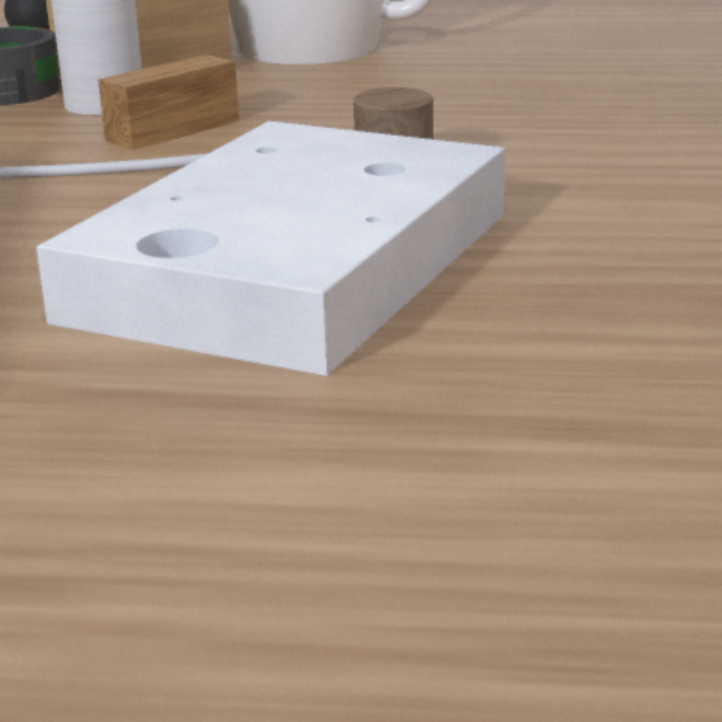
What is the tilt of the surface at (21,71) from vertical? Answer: Around 2 degrees.
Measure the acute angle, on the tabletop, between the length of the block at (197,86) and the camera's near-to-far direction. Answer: Around 47 degrees.
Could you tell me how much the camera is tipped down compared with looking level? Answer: Around 26 degrees.
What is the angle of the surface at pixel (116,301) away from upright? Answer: Around 0 degrees.
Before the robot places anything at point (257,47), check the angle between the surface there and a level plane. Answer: Around 77 degrees.
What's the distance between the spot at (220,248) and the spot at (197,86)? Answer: Around 0.223 m.
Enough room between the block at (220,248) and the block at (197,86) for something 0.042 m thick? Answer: Yes.
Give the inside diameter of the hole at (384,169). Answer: Around 0.015 m.
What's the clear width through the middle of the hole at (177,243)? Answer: Around 0.026 m.
